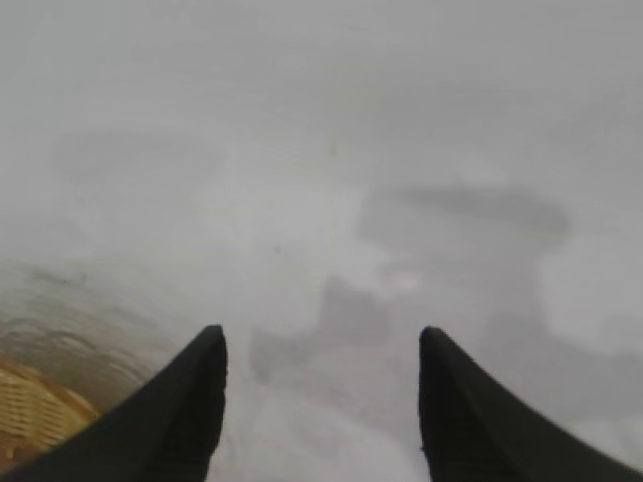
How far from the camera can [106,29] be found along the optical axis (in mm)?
260

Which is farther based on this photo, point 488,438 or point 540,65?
point 540,65

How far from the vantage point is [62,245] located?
0.836 feet

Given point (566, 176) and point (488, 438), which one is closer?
point (488, 438)

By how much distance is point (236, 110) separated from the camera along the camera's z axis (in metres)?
0.24

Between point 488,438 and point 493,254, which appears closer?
point 488,438

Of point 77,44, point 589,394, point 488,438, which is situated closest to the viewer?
point 488,438

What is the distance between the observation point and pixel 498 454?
7.5 cm

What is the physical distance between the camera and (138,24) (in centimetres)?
25.6

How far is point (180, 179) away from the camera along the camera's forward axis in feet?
0.79

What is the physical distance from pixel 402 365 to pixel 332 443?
44mm

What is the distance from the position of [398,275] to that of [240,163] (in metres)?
0.09

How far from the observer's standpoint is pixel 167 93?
248 millimetres

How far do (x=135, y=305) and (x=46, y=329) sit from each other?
4.9 cm

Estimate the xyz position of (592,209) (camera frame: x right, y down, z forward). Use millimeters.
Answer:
(101, -8, 195)

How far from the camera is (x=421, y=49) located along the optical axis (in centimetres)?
21.8

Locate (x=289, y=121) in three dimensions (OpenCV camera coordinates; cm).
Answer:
(-1.6, -4.9, 23.0)

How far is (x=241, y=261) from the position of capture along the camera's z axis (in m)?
0.23

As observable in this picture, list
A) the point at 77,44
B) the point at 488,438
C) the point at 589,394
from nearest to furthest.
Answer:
the point at 488,438
the point at 589,394
the point at 77,44

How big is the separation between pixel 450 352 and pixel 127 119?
0.20m

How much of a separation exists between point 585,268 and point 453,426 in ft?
0.41

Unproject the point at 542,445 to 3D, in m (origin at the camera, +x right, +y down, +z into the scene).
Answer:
(0.031, 0.031, 0.075)

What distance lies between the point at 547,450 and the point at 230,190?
18.4cm
